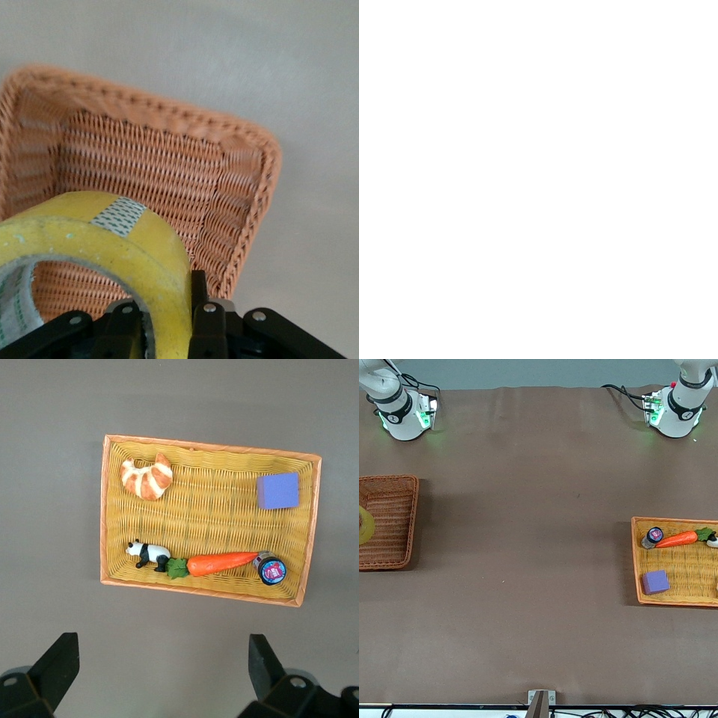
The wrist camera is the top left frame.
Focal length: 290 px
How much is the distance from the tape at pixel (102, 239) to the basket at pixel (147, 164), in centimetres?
20.7
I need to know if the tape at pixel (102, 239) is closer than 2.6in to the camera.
No.
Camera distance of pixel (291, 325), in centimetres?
10.2
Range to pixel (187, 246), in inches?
13.3
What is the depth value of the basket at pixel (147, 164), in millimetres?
311
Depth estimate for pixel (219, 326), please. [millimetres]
103
